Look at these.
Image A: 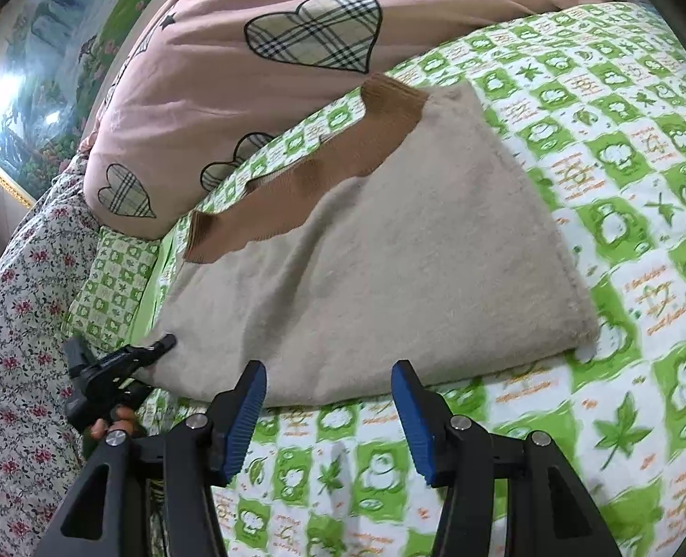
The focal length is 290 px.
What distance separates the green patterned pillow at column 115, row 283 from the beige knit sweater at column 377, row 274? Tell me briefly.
They're about 72.4 cm apart.

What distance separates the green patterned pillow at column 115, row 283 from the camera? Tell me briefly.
The camera is 57.6 cm from the green patterned pillow at column 115, row 283.

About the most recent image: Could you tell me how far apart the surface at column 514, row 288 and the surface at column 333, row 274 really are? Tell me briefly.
I'd say 12.5 cm.

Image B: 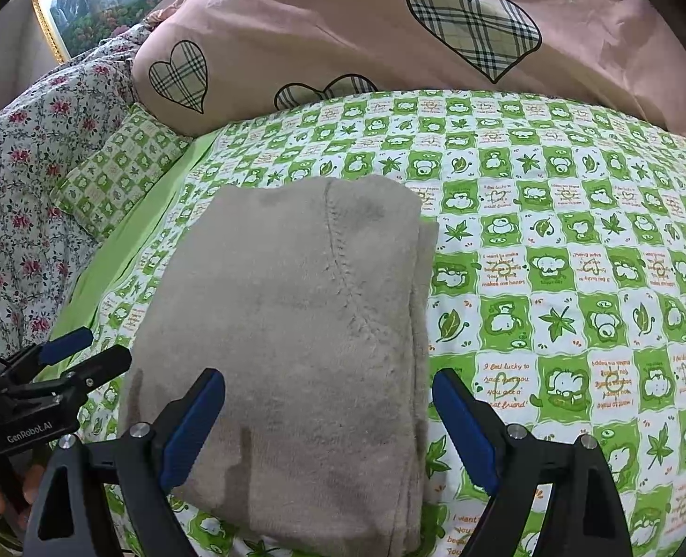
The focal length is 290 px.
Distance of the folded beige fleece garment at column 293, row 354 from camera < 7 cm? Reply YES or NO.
NO

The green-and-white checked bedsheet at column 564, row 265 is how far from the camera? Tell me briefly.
The depth is 16.9 cm.

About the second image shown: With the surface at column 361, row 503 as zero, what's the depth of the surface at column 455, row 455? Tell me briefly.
Just about 2.2 cm.

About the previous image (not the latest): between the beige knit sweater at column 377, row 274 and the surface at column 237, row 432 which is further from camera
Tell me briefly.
The beige knit sweater at column 377, row 274 is more distant.

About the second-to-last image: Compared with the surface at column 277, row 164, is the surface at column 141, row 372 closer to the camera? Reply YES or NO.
YES

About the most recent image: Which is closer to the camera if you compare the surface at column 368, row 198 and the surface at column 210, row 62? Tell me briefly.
The surface at column 368, row 198.

